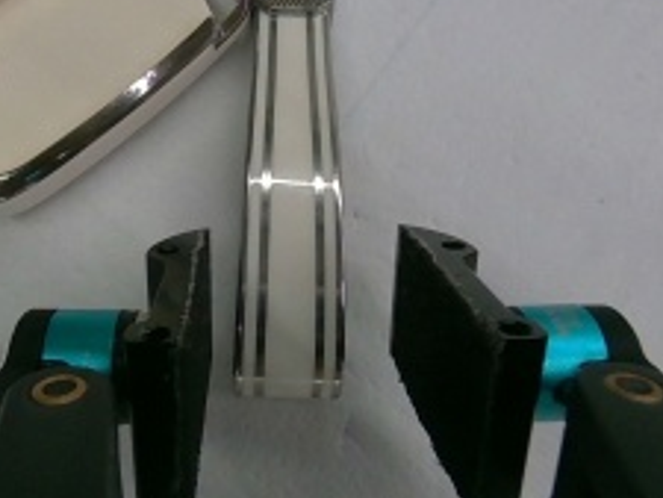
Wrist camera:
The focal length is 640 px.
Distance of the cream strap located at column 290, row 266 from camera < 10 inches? Yes
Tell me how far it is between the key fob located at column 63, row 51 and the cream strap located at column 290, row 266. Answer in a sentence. The real-world distance between the key fob located at column 63, row 51 and the cream strap located at column 290, row 266 is approximately 2.4 inches.
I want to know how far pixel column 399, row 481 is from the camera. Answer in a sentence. Pixel column 399, row 481 appears at a camera distance of 4.5 inches.
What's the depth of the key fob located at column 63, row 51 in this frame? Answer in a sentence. As far as I can tell, the key fob located at column 63, row 51 is 4.6 inches from the camera.
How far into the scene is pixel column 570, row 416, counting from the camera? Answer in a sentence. The distance from the camera to pixel column 570, row 416 comes out to 2.9 inches.
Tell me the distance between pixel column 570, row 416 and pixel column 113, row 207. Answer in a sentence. The estimated distance from pixel column 113, row 207 to pixel column 570, row 416 is 3.4 inches.
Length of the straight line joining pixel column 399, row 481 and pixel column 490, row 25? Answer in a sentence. Pixel column 399, row 481 and pixel column 490, row 25 sit about 3.7 inches from each other.
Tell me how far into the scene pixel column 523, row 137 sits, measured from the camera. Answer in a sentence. Relative to the camera, pixel column 523, row 137 sits at a depth of 5.3 inches.
